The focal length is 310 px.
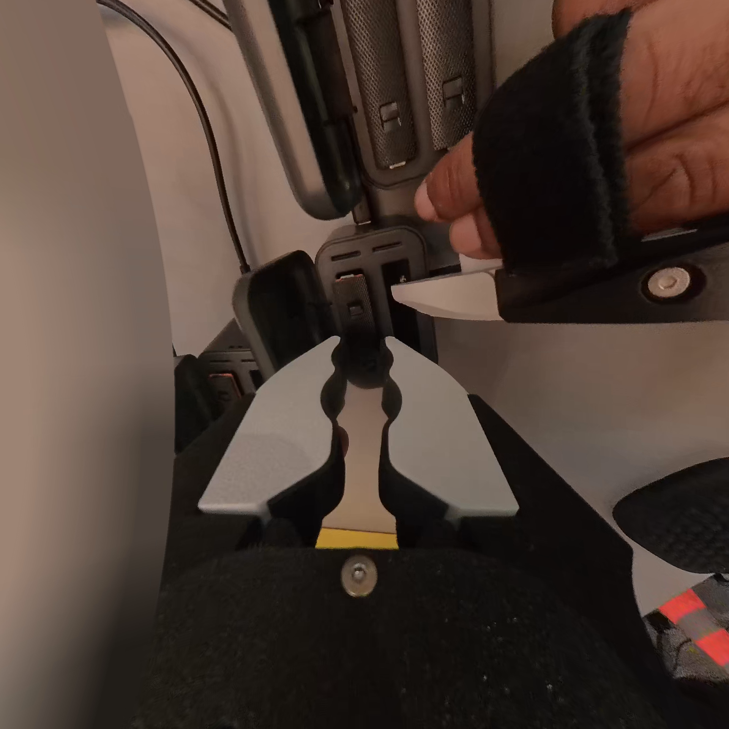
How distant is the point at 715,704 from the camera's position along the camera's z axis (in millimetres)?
297

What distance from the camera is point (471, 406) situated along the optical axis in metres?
0.090

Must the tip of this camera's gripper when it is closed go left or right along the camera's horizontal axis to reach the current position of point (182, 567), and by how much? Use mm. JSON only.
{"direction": "left", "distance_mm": 30}

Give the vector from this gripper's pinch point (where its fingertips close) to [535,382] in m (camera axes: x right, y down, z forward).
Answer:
(0.126, 0.022, 0.079)

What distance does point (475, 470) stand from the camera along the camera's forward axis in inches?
2.80

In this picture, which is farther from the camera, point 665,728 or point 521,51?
point 521,51

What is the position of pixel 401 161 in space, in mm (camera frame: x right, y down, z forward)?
(13, -70, 105)

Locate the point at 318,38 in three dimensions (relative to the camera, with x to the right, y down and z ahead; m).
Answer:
(-0.013, -0.091, 0.085)

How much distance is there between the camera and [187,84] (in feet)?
0.410

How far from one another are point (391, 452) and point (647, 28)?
3.46 inches

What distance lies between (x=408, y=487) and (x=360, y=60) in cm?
12.0

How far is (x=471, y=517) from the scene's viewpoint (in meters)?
0.062

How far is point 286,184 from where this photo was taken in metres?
0.158

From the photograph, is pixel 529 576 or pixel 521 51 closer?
pixel 529 576

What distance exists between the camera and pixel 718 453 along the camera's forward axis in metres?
0.254

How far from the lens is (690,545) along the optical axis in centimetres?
30.0

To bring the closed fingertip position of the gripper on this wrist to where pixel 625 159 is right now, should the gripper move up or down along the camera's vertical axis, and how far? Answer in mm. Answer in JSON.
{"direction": "up", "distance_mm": 30}

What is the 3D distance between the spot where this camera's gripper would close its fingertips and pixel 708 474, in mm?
324

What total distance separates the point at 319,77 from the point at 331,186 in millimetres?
31

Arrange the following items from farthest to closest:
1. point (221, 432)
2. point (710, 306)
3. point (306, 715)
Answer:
point (221, 432)
point (710, 306)
point (306, 715)

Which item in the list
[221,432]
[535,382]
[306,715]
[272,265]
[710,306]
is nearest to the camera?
[306,715]

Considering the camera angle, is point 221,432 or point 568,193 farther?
point 221,432

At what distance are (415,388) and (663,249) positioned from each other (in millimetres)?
65

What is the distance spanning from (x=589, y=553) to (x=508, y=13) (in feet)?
0.609

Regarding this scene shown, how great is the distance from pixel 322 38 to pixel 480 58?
0.048 meters

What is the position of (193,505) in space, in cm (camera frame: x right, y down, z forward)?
(-3.5, 2.9, 6.3)

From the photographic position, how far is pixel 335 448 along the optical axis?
75 millimetres
